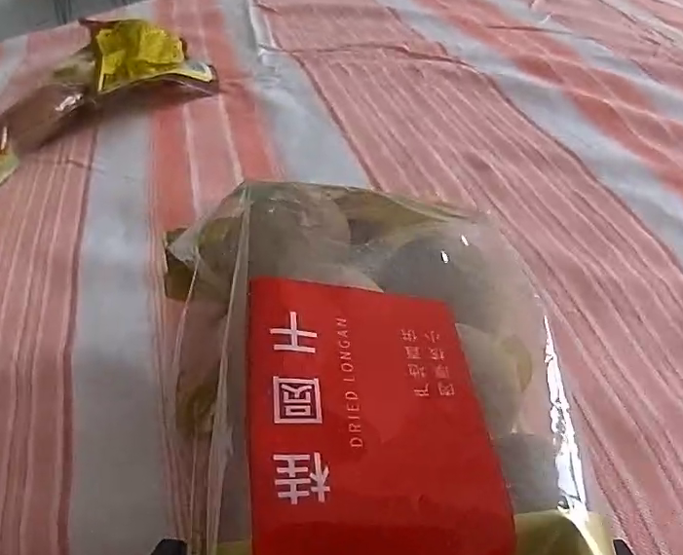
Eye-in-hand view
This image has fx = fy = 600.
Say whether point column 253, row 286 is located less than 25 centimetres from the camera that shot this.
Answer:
Yes.
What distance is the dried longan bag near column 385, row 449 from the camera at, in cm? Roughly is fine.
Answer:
8
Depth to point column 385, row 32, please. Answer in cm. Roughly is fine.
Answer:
35
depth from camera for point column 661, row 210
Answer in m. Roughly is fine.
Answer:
0.20
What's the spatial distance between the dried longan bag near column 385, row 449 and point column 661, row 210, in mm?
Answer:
169
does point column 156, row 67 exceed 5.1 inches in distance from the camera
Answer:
Yes.
